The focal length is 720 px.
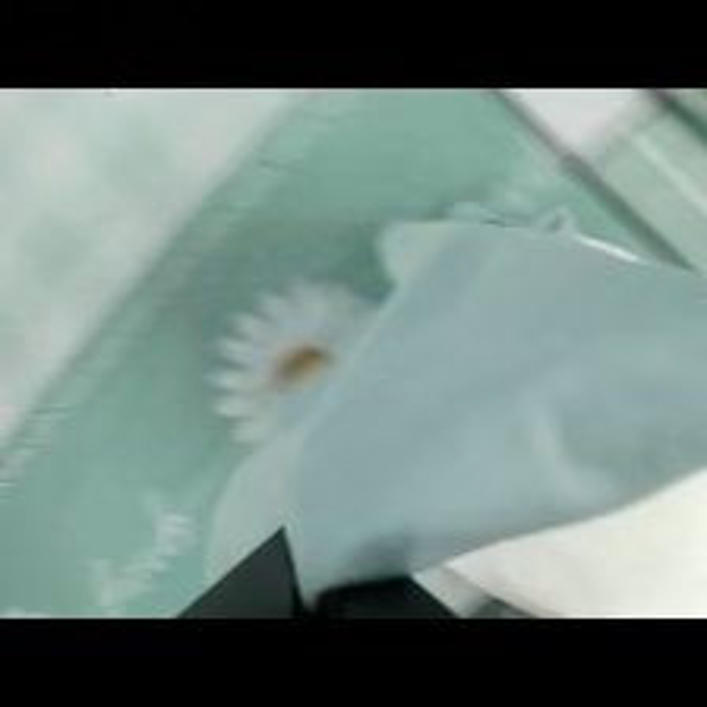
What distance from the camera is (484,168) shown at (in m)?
0.411

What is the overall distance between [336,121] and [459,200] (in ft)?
0.287

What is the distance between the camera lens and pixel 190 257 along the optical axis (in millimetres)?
464

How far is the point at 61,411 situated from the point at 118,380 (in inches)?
2.01

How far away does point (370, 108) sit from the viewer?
0.423 metres

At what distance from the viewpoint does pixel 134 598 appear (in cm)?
49.8

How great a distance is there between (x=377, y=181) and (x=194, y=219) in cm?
11.9

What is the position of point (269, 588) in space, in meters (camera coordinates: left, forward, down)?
(0.007, 0.146, 0.039)

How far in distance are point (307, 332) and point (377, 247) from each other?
6.7cm

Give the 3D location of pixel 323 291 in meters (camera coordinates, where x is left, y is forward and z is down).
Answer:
(-0.010, 0.442, -0.062)

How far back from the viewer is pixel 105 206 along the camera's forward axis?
476mm

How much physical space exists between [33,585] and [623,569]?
1.304 feet

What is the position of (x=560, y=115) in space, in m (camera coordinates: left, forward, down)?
(-0.139, 0.399, -0.153)

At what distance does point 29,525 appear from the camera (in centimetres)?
51.9

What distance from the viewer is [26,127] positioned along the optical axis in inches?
18.96

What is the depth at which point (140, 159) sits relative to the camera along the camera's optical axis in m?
0.466

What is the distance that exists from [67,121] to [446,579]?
383 mm

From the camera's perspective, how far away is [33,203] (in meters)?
0.490
